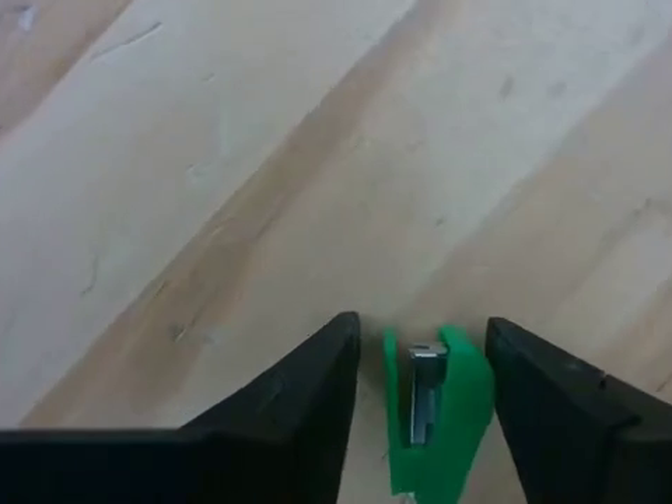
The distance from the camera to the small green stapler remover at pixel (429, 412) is 9cm.
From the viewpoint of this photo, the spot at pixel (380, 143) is 10cm away.
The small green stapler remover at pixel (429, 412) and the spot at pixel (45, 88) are 10cm apart.
